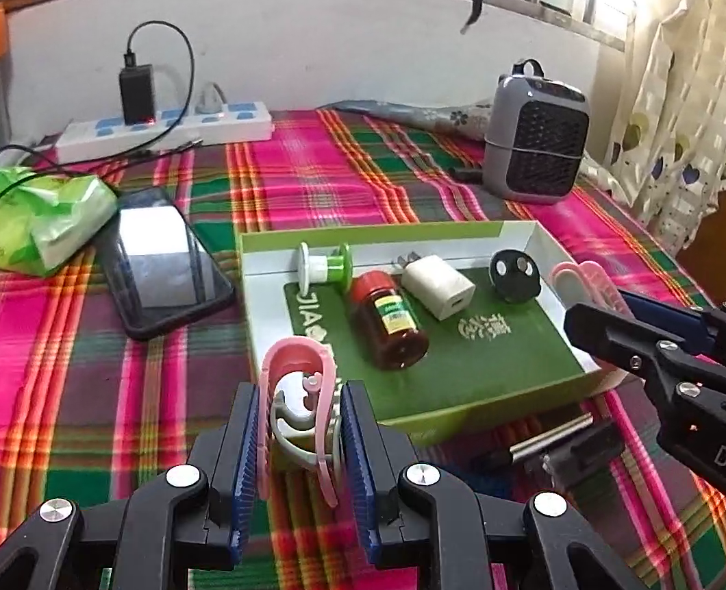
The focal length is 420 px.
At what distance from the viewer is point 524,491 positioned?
0.196m

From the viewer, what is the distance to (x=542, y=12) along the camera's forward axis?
539 mm

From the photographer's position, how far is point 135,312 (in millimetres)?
230

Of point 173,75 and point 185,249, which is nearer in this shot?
point 185,249

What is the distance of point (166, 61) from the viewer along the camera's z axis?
462mm

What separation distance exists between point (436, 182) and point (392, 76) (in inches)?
10.18

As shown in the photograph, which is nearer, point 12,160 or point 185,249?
point 185,249

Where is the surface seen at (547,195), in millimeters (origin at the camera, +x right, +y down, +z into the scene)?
(201, -103, 415)

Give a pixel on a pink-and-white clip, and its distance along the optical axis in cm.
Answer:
[301,402], 12.1 cm

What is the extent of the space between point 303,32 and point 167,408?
51.2 centimetres

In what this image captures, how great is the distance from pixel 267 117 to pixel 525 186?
0.294 meters

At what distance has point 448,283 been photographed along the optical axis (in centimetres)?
27.4

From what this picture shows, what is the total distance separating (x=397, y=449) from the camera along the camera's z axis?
8.8cm

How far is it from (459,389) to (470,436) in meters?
0.030

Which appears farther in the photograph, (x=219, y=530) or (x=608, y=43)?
(x=608, y=43)

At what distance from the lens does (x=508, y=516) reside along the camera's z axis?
0.071 m

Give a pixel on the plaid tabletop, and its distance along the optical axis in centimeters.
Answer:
(24, 368), 19.1 centimeters

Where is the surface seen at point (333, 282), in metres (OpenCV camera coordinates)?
(-0.020, -0.008, 0.287)

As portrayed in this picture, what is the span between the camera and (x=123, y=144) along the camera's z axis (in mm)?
388
